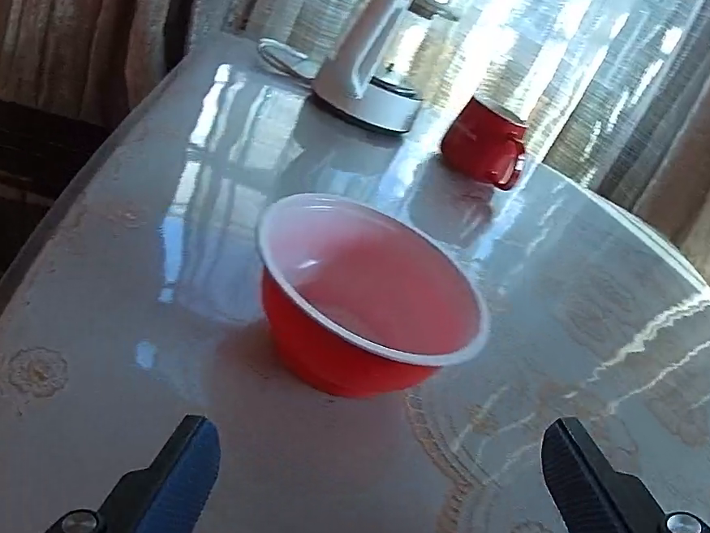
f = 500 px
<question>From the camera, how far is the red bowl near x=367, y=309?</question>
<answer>27.8 centimeters</answer>
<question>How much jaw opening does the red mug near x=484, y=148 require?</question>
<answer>9.3 centimeters</answer>
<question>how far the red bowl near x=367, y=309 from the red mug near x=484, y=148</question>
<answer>33.7 centimeters</answer>
